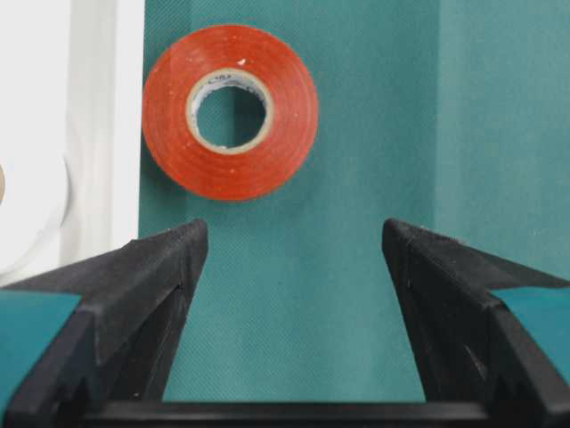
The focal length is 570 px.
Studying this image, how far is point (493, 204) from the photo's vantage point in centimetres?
25.9

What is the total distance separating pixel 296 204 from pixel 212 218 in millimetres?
38

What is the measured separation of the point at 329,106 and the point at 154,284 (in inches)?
6.18

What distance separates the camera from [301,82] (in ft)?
0.789

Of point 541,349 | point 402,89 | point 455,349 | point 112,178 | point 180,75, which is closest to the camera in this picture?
point 541,349

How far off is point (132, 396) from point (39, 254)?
0.463 ft

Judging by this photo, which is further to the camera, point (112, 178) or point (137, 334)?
point (112, 178)

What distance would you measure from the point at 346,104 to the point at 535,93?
0.294 ft

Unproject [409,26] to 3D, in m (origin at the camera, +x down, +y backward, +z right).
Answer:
(-0.085, -0.263, 0.062)

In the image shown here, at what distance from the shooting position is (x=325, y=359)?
25.1 centimetres

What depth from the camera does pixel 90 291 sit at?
0.338 feet

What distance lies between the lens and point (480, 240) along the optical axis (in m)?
0.258

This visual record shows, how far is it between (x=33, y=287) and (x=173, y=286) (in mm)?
41

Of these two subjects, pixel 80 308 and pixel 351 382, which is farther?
pixel 351 382

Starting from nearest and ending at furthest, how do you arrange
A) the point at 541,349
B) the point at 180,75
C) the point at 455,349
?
1. the point at 541,349
2. the point at 455,349
3. the point at 180,75

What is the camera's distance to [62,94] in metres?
0.251

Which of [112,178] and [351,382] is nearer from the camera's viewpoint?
[112,178]

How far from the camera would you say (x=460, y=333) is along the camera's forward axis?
0.342 ft

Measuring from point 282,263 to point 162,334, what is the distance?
0.401ft

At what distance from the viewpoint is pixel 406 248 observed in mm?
138

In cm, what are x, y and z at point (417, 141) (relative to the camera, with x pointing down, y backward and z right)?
(-3.2, -25.9, 6.5)

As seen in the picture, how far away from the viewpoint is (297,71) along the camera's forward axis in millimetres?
240

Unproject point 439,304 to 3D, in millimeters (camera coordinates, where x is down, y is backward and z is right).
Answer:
(19, -116, 33)
